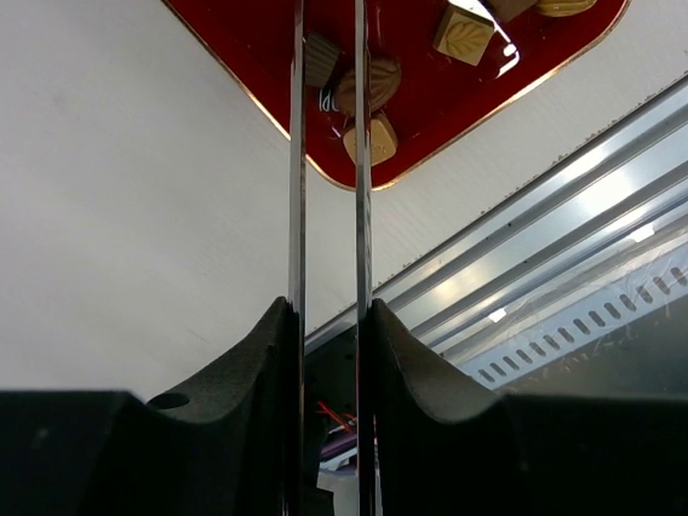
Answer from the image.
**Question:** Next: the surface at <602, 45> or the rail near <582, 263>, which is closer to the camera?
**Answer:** the surface at <602, 45>

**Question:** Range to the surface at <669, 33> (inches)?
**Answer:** About 8.6 inches from the camera.

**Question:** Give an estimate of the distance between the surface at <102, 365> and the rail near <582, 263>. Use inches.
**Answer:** That's roughly 14.8 inches.

